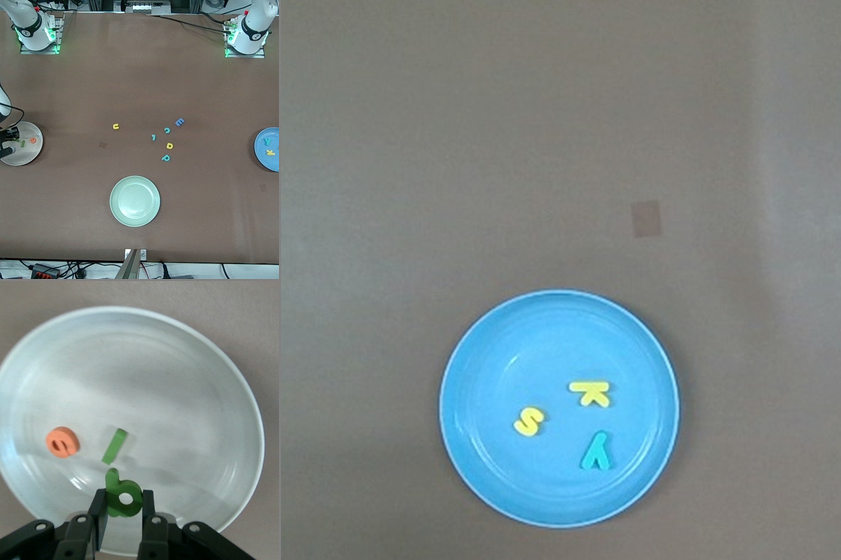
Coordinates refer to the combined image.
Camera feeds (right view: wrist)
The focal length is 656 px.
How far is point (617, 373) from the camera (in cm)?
56.0
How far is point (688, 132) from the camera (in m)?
0.557
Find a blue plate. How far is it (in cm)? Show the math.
Location: (487, 459)
Endpoints: (438, 409), (679, 409)
Span in pixels = 679 - 438 = 241 px
Physical span ~ 20.0 cm
Distance from the camera = focal length * physical span / span in pixels = 656 * 20.0 / 241 = 54.4 cm
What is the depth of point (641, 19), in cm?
55.1
